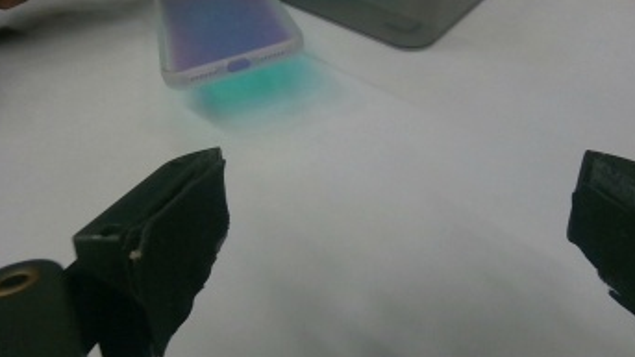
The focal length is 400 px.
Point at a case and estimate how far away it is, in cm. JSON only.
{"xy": [228, 24], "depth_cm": 23.9}
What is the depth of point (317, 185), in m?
0.195
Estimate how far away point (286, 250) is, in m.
0.172
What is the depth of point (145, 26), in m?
0.298
